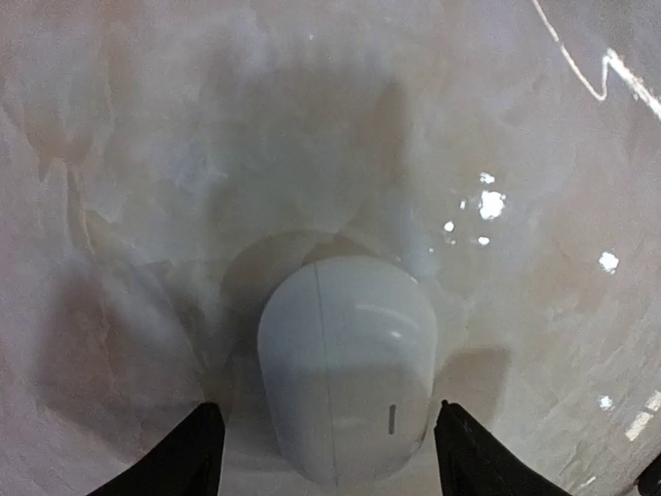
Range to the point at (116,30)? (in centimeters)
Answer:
6.1 centimeters
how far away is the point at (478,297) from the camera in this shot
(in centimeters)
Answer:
8.9 centimeters
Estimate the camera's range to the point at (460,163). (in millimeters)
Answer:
78 millimeters
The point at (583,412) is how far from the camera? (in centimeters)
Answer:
11.6 centimeters
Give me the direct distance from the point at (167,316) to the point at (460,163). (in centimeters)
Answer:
8.2 centimeters
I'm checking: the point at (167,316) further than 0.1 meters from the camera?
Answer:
nope
